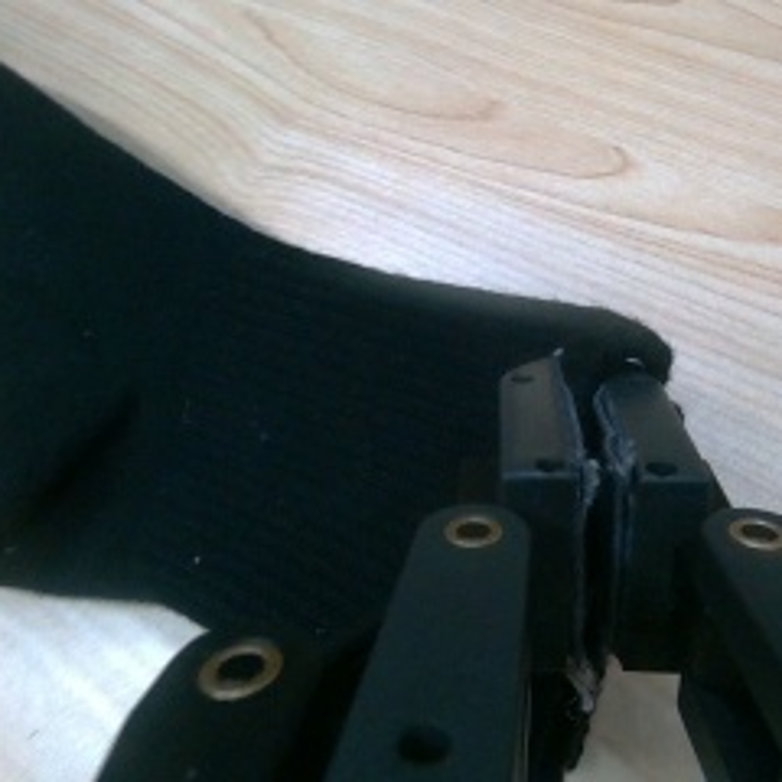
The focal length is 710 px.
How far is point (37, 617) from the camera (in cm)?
15.0
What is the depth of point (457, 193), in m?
0.187
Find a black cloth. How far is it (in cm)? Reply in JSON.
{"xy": [197, 399], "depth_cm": 16.1}
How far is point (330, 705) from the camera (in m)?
0.061
